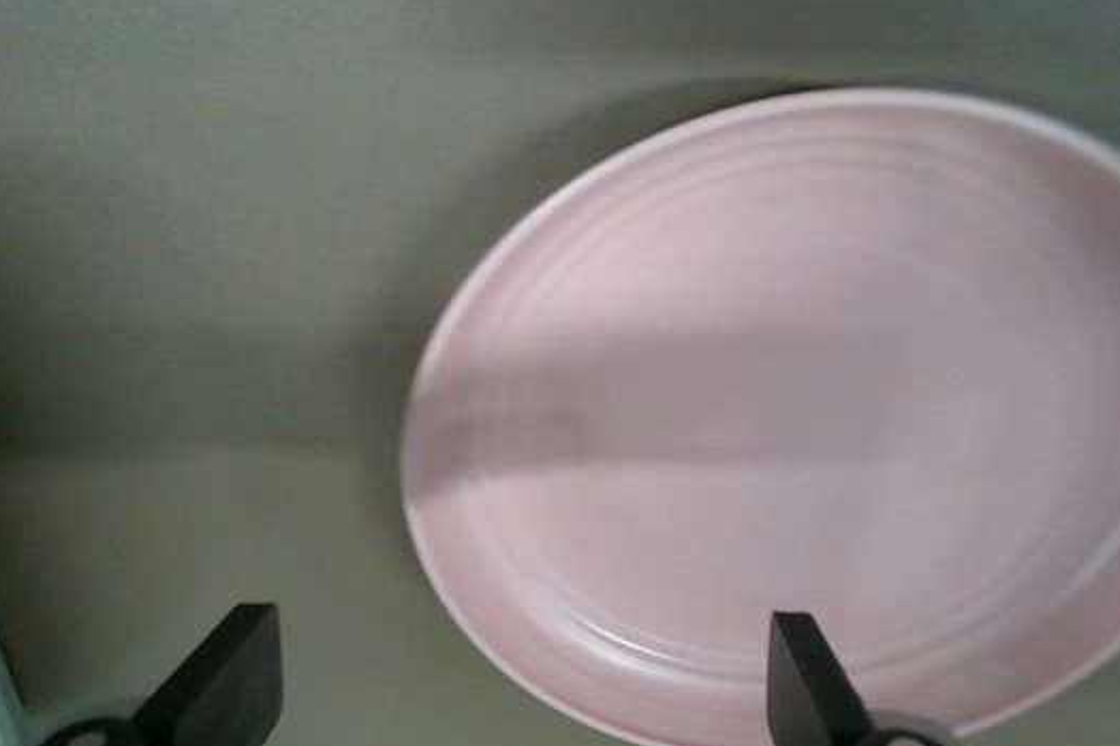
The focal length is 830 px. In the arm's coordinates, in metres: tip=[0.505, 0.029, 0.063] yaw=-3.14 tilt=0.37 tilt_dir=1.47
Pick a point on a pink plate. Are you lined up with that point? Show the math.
Pink plate: at (828, 422)
Spot straight below the gripper: (547, 463)
Offset right in the picture ≈ 0.073 m
Offset up in the picture ≈ 0.013 m
Picture right, in the arm's axes = (cos(yaw), sin(yaw)) = (cos(-3.14), sin(-3.14)) = (-1.000, -0.002)
Picture up, in the arm's axes = (-sin(yaw), cos(yaw)) = (0.002, -1.000)
Move = offset right * picture right + offset up * picture up = 0.073 * (-1.000, -0.002) + 0.013 * (0.002, -1.000) = (-0.073, -0.013) m
Target = tip + move = (0.505, 0.029) + (-0.073, -0.013) = (0.432, 0.016) m
Distance to move = sqrt((-0.073)^2 + (-0.013)^2) = 0.074 m
Lined up (within 0.02 m)? 0.074 >= 0.02, so no
